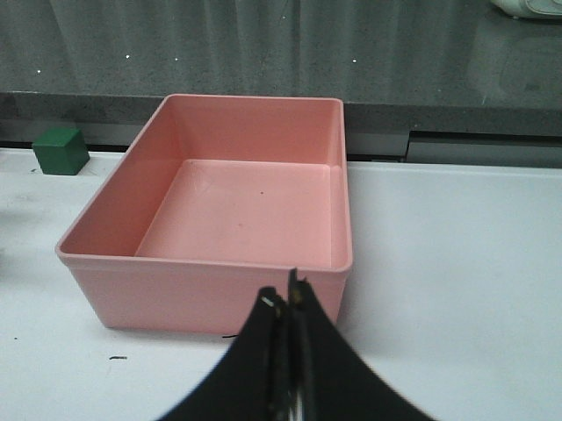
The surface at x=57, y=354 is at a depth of 398 millimeters.
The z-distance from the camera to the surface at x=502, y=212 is 550 millimeters.
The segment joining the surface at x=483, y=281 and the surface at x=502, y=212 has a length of 131 millimeters.
